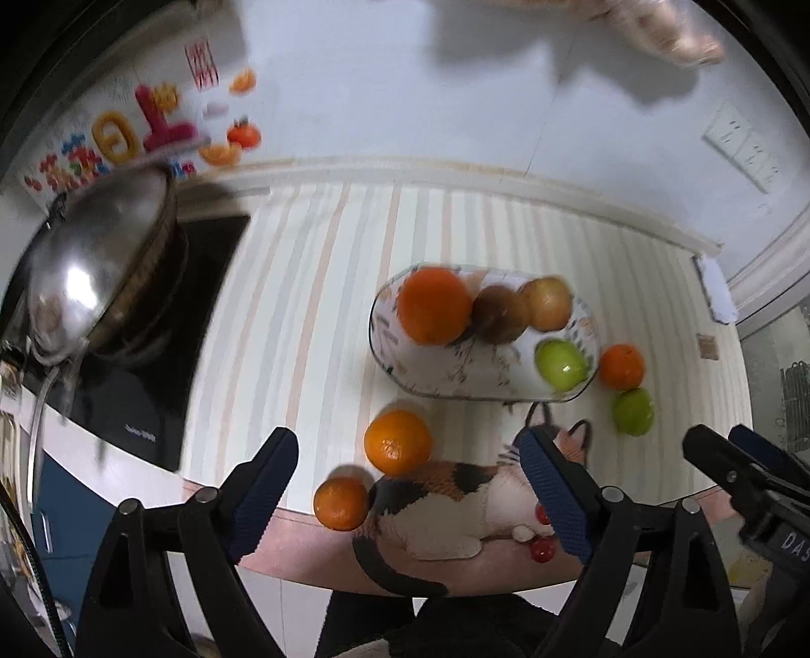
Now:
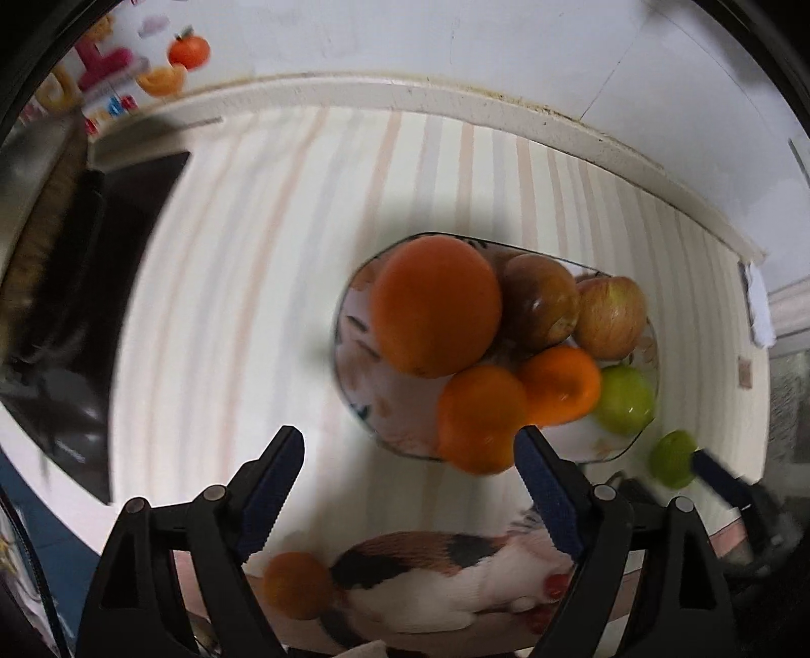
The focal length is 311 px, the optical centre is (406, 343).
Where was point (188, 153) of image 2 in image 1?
[248, 216]
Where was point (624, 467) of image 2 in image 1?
[587, 416]
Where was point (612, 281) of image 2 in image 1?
[544, 279]
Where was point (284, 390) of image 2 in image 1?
[336, 367]
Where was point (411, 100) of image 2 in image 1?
[406, 177]
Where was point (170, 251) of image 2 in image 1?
[245, 284]
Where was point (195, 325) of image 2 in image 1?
[270, 330]
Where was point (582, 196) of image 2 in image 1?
[533, 229]
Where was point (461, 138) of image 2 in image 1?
[443, 201]
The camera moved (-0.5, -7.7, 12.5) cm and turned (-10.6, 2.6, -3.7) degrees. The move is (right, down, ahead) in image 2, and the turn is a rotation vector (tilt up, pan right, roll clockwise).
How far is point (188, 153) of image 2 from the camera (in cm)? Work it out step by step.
In image 1: (248, 216)
Lens distortion: too large to triangulate
Estimated depth: about 24.3 cm
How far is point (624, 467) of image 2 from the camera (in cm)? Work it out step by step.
In image 1: (587, 416)
Lens distortion: too large to triangulate
Estimated depth: about 22.6 cm
